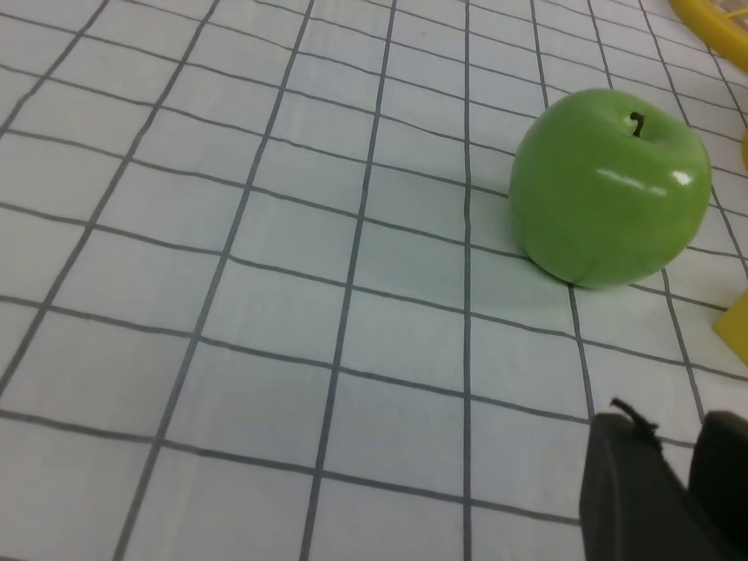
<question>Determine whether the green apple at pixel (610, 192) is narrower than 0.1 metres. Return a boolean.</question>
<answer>true</answer>
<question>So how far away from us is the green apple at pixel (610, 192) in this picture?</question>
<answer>approx. 0.264 metres</answer>
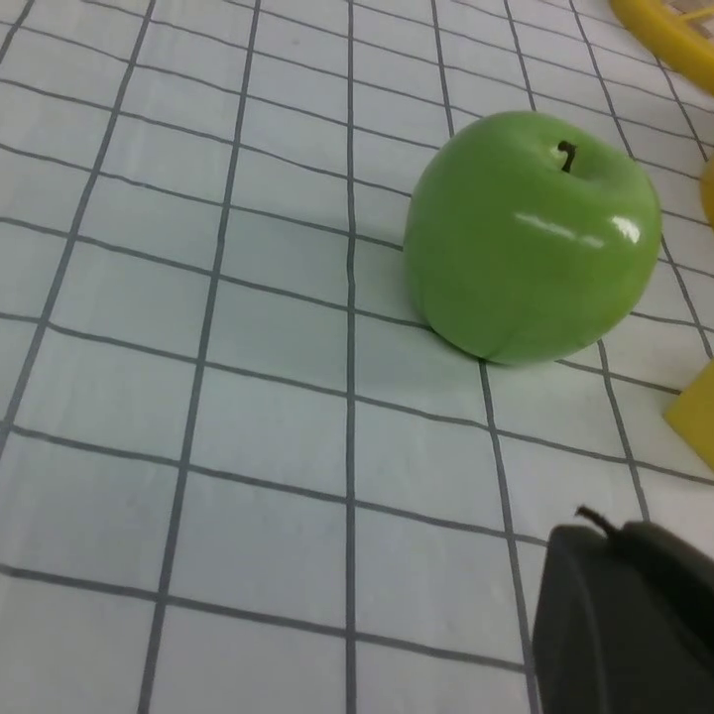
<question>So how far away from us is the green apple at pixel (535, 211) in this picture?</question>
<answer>approx. 0.263 metres</answer>
